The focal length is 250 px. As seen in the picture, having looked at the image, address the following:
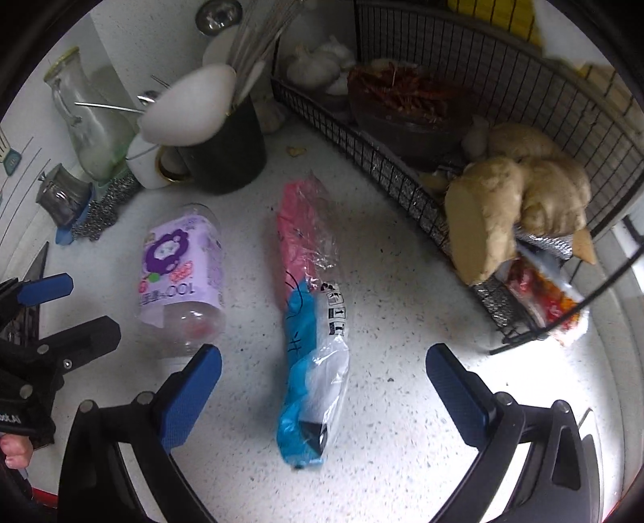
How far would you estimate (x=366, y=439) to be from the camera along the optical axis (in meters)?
0.128

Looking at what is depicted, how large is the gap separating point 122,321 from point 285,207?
0.643 ft

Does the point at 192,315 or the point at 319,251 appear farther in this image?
the point at 319,251

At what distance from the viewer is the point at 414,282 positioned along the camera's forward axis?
0.166 m

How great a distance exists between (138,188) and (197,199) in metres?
0.124

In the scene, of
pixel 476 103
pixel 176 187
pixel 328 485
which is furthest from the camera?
pixel 176 187

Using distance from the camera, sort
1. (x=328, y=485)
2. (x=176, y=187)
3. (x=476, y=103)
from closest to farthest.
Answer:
(x=328, y=485)
(x=476, y=103)
(x=176, y=187)

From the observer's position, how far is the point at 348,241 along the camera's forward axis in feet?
0.605

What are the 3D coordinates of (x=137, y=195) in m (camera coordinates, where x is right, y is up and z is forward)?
(-0.259, 0.111, 0.251)

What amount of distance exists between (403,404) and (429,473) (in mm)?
56

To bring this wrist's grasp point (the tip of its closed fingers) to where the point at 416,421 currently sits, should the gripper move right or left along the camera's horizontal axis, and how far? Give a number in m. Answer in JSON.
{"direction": "right", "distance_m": 0.056}

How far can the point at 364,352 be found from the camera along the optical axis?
15.1 cm

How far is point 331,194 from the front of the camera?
0.676 ft

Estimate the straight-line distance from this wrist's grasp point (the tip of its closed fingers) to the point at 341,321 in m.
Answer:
0.015

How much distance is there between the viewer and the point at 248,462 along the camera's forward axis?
125 millimetres

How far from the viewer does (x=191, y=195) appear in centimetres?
23.0

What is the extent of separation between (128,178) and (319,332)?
0.327 m

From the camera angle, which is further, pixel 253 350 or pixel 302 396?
pixel 253 350

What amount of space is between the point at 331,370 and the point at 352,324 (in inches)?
1.68

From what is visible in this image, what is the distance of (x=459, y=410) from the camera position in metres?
0.071

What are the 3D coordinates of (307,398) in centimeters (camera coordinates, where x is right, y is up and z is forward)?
(-1.0, -6.4, 11.7)

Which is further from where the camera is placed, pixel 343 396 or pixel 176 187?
pixel 176 187

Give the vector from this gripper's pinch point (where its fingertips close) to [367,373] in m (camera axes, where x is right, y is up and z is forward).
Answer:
(0.026, -0.025, 0.016)

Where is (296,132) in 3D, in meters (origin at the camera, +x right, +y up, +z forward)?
(-0.035, 0.170, 0.252)

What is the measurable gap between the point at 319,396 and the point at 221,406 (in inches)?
3.06

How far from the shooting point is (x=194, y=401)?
0.249 ft

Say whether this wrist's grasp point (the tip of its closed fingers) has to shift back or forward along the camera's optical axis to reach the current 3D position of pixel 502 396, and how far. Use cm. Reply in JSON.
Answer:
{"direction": "back", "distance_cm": 6.8}
